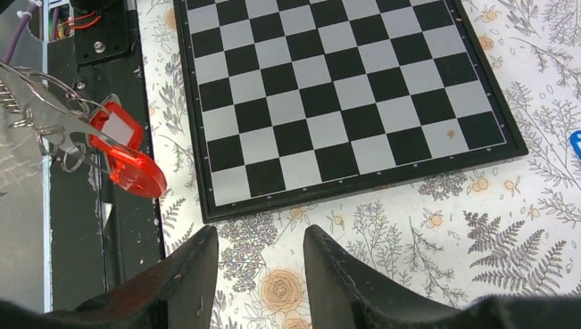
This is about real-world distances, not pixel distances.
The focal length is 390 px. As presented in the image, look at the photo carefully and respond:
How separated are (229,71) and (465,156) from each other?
10.14 inches

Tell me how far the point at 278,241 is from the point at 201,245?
0.893ft

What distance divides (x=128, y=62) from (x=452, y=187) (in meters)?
0.40

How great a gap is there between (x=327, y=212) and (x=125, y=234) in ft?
0.69

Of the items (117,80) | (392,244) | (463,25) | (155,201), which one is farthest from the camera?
(117,80)

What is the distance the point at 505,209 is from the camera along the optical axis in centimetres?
38.0

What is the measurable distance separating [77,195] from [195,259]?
14.61 inches

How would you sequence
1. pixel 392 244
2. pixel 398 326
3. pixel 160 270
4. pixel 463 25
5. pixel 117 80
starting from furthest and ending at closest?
pixel 117 80 → pixel 463 25 → pixel 392 244 → pixel 160 270 → pixel 398 326

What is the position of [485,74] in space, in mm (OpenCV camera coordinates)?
(197, -91, 410)

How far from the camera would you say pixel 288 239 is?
38.1 cm

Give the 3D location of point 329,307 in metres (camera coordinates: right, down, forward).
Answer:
(0.010, 0.035, 0.093)

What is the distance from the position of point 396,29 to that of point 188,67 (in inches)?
9.20

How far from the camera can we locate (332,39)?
43.7cm

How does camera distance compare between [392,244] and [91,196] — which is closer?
[392,244]

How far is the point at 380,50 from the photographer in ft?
1.41

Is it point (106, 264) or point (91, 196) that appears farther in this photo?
point (91, 196)

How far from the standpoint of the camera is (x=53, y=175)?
0.42 meters

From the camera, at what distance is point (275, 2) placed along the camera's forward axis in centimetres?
46.1

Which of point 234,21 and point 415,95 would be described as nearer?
point 415,95

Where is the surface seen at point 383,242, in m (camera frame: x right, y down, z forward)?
(0.089, 0.076, 0.375)

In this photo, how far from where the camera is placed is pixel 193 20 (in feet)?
1.51

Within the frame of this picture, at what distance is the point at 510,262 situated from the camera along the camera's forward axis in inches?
14.28

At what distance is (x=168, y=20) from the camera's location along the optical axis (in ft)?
1.60
